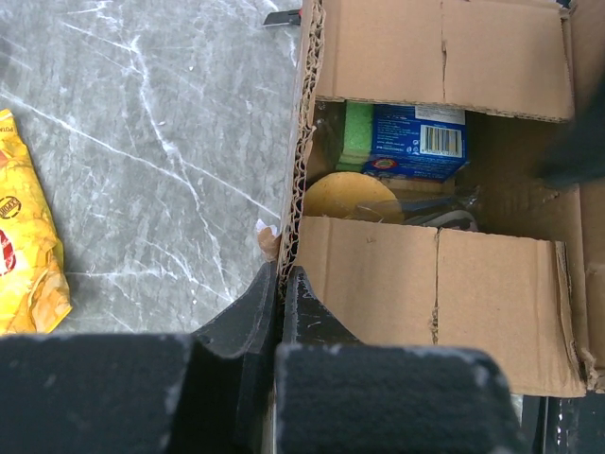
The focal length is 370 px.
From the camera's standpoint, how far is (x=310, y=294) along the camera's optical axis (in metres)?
0.108

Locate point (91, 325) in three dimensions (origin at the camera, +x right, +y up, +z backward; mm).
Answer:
(-220, -101, -384)

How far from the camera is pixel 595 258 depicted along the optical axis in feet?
0.696

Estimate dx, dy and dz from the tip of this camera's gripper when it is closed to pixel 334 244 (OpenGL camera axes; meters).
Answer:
(0.025, 0.009, -0.071)

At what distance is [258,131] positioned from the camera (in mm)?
429

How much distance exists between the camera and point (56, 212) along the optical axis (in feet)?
1.323

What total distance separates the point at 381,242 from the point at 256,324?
0.149 m

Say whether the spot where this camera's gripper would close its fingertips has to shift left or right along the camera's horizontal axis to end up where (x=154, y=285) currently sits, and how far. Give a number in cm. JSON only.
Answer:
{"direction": "left", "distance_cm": 15.1}

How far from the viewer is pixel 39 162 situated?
1.353 feet

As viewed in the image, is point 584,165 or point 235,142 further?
point 235,142

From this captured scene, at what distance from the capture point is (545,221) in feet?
0.818

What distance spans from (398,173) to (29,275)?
1.231 ft

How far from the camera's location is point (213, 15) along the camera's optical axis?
454 millimetres

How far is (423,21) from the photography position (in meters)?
0.229

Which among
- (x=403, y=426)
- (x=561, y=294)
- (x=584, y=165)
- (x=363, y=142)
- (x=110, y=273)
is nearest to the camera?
(x=403, y=426)

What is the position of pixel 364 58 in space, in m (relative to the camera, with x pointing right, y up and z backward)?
(0.039, 0.105, -0.226)

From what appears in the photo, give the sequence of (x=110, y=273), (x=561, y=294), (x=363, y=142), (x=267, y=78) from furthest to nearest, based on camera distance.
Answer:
(x=267, y=78) → (x=110, y=273) → (x=363, y=142) → (x=561, y=294)

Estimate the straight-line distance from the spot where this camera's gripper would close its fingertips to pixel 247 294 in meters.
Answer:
0.043

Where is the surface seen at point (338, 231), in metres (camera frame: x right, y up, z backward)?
(0.023, -0.001, -0.223)

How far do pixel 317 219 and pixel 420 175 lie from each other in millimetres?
166

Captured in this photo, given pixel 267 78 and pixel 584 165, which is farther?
pixel 267 78

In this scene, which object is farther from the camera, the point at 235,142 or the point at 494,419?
the point at 235,142

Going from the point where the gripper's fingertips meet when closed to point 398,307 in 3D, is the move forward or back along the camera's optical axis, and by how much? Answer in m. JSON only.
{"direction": "forward", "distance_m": 0.064}

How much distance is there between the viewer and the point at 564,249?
9.08 inches

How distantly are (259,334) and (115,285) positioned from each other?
367 millimetres

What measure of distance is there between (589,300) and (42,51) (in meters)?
0.585

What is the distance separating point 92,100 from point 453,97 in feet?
1.315
